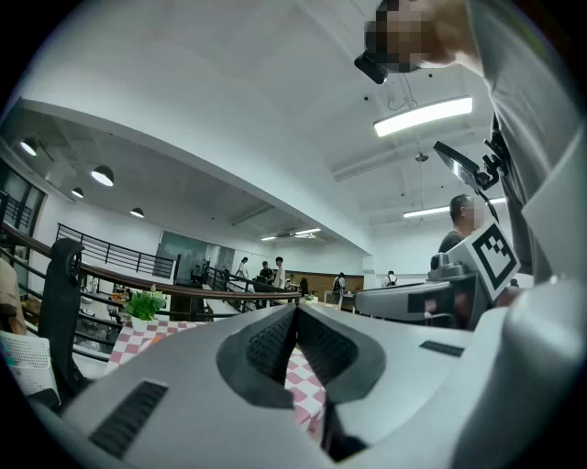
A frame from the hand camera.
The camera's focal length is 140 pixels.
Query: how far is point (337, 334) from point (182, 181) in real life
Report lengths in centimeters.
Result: 500.1cm
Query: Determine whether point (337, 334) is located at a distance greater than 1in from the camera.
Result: Yes
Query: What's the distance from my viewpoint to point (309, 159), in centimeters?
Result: 234.3cm
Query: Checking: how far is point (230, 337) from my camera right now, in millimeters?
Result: 55mm
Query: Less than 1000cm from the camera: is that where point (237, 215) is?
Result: Yes
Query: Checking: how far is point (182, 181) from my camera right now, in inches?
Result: 132.3in
